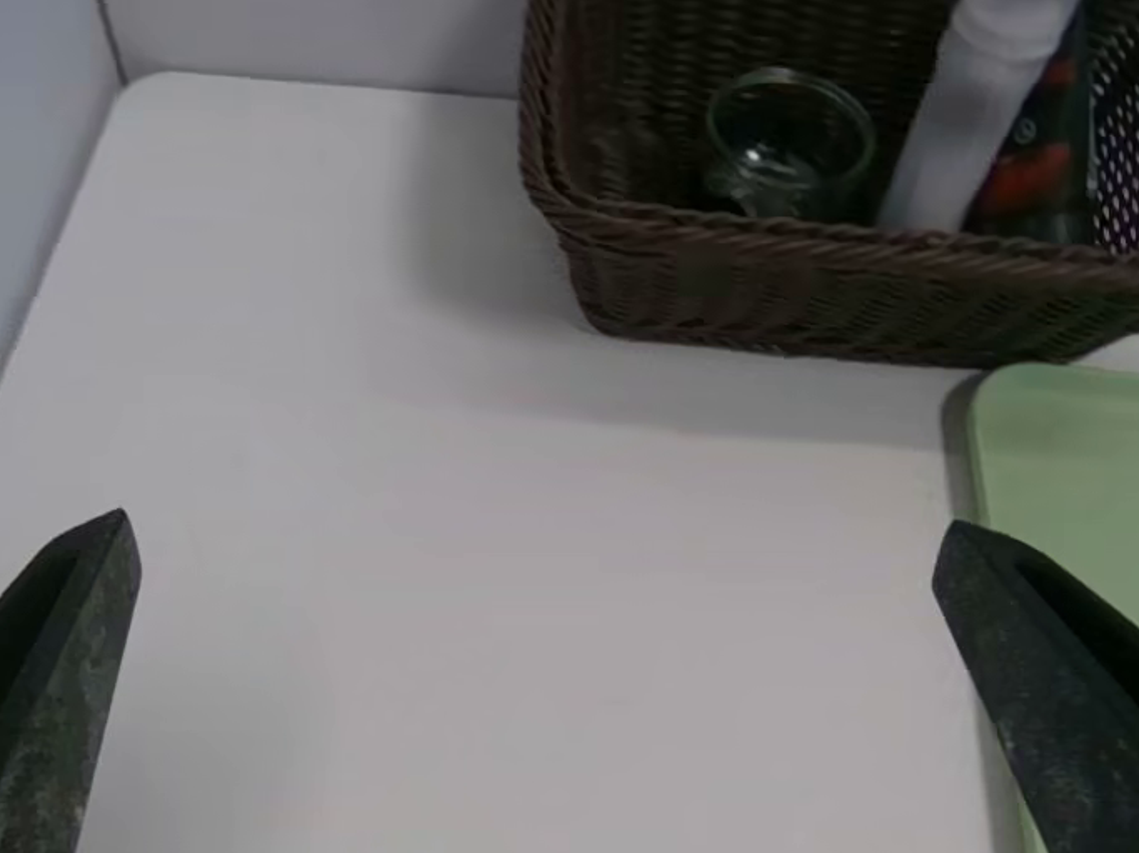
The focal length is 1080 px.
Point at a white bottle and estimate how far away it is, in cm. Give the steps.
Pixel: (1001, 40)
Edges: (932, 77), (1017, 116)
Size in the image = sqrt((1017 - 932)**2 + (116 - 77)**2) = 94 px
Real size ~ 3.5 cm
Depth = focal length * real size / size in the image = 1080 * 3.5 / 94 = 40.2 cm
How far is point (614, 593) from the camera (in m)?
0.430
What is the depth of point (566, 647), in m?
0.418
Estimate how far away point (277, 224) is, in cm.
53.0
